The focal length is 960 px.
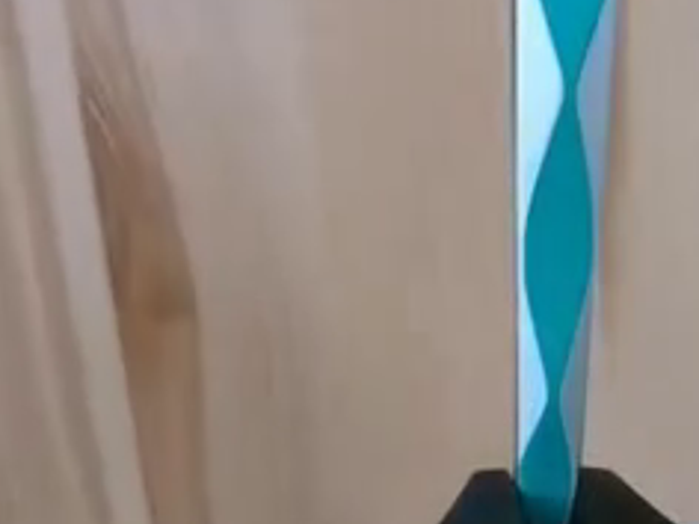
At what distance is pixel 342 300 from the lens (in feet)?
0.67

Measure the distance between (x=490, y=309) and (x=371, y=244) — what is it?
0.096 ft

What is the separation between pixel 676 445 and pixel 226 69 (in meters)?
0.13

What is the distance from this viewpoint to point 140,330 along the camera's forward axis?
19.7cm

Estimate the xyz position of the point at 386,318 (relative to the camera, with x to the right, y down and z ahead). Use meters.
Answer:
(0.008, 0.012, 0.204)

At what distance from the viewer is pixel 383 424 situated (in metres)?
0.20

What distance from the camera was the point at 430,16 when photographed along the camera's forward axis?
8.26 inches

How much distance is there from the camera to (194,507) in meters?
0.20

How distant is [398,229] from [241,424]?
0.05 metres

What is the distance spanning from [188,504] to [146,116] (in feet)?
0.26

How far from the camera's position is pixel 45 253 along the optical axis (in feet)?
0.64

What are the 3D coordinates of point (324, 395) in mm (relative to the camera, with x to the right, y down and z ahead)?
(-5, 28, 201)

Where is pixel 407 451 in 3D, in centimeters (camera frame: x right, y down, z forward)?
(1.3, 4.1, 20.2)

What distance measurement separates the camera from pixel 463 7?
211mm

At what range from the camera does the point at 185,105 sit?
201mm

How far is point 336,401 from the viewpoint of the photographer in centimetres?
20.1

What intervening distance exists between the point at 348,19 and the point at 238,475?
0.319ft
